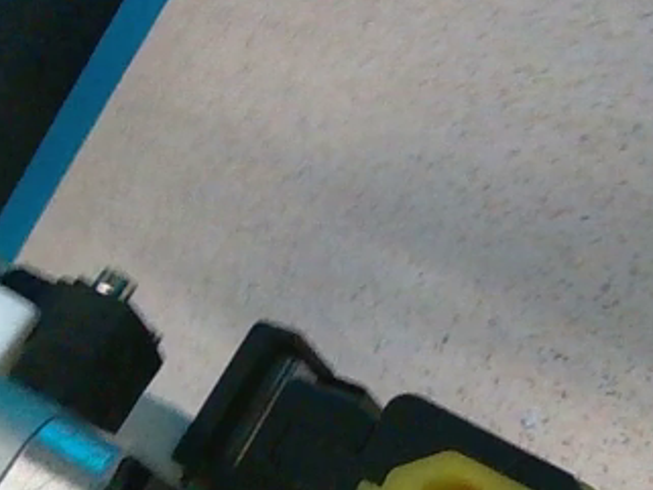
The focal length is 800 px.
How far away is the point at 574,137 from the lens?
405mm

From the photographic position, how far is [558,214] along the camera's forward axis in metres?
0.393

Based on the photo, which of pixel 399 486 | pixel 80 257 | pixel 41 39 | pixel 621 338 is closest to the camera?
pixel 399 486

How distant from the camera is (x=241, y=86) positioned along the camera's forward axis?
585 mm

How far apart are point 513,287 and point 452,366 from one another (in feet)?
0.165

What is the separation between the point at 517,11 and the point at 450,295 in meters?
0.174

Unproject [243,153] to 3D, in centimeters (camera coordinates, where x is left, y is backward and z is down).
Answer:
(5.5, -55.5, -6.1)

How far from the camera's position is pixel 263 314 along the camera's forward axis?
48.6 centimetres

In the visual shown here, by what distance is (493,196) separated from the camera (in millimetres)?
421

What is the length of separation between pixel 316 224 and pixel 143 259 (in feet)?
0.487

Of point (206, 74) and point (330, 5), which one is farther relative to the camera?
point (206, 74)

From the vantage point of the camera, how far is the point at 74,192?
2.156 feet

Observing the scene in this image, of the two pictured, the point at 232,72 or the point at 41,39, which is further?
the point at 41,39

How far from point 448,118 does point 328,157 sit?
0.083 m

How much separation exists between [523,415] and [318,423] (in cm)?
24.0

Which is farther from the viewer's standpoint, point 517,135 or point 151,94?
point 151,94

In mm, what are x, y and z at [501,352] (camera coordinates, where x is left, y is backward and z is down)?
(-86, -381, 53)

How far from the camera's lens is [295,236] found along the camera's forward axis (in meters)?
0.494

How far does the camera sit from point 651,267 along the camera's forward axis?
0.353 m

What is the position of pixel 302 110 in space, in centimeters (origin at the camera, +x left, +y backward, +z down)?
(1.5, -53.7, -8.7)

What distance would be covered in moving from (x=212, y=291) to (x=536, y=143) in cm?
22.5

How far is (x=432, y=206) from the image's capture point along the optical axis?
44.2 cm

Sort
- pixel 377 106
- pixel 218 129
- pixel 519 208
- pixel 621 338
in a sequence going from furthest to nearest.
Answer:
pixel 218 129, pixel 377 106, pixel 519 208, pixel 621 338
